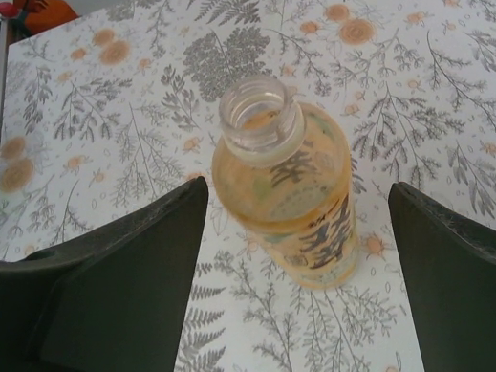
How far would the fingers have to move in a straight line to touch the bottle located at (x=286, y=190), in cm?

0.5 cm

